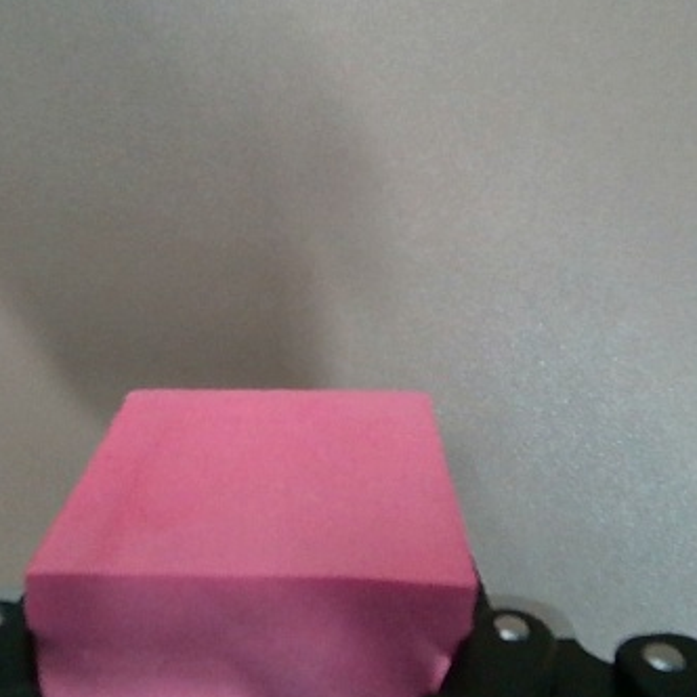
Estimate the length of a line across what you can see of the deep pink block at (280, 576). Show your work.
True size ≈ 6.3 cm
Opposite edges: (28, 576), (473, 576)
Apparent size = 473 - 28 = 445 px
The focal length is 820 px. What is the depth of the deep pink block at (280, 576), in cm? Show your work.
Distance from the camera = focal length * true size / apparent size = 820 * 6.3 / 445 = 11.6 cm
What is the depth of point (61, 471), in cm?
23.4
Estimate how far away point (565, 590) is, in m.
0.237
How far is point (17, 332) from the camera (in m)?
0.225
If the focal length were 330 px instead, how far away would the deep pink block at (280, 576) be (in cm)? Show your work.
Distance from the camera = focal length * true size / apparent size = 330 * 6.3 / 445 = 4.7 cm
